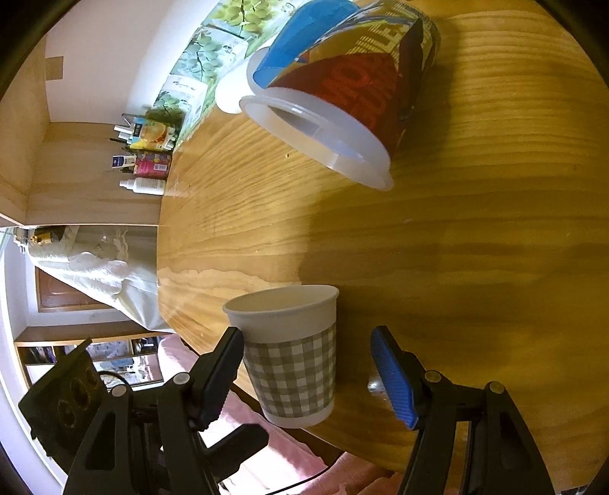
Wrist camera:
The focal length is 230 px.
Report the depth value at the spot at column 441, row 393.
A: 6.4 cm B: 3.6 cm C: 2.0 cm
-> A: 6.4 cm
Report the depth value at the spot at column 447, row 263.
A: 10.9 cm B: 33.9 cm C: 23.2 cm D: 15.9 cm
-> A: 10.9 cm
Report the depth value at the spot at column 354, row 374.
A: 14.9 cm B: 32.4 cm
-> A: 14.9 cm
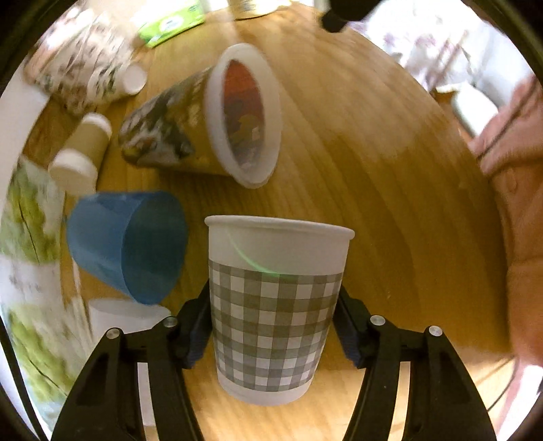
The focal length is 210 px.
Report the depth value at the translucent white cup seen at column 125, row 319.
A: 13.4 cm B: 6.6 cm
-> A: 13.4 cm
Report the depth value at the grey-and-white checked paper cup seen at column 275, row 311.
A: 3.9 cm B: 2.3 cm C: 6.6 cm
-> C: 6.6 cm
Report the depth value at the spot at column 354, row 339.
A: 18.1 cm B: 7.0 cm C: 11.2 cm
-> B: 7.0 cm
